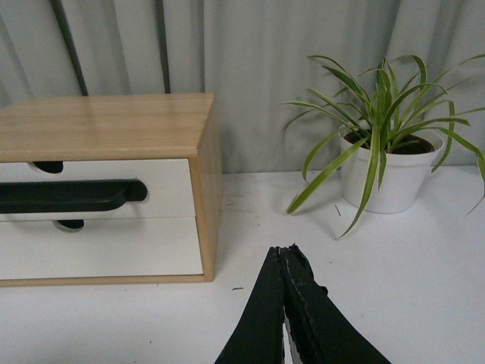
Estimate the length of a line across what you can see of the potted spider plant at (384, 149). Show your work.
Real span ≈ 29.2 cm
Edges: (384, 58), (384, 212)
Apparent span = 212 - 58 = 154 px
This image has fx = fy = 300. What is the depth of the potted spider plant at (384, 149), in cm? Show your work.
Depth = focal length × real span / apparent span = 300 × 29.2 / 154 = 56.9 cm
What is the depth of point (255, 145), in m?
0.676
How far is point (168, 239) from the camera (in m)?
0.387
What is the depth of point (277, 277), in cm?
8.2
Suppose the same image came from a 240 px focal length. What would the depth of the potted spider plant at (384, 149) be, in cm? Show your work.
Depth = focal length × real span / apparent span = 240 × 29.2 / 154 = 45.5 cm
